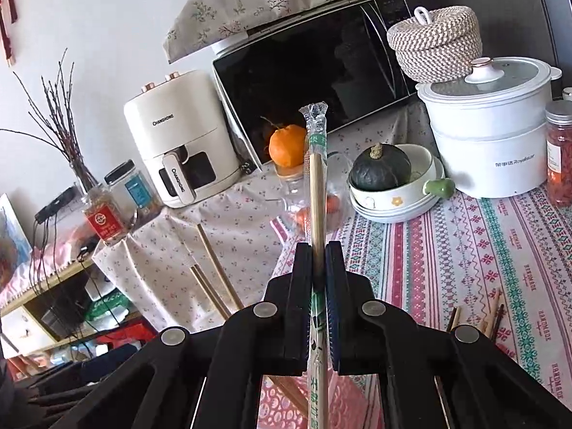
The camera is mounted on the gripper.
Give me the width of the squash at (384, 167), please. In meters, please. 0.097 meters
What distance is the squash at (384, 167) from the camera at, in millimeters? 461 millimeters
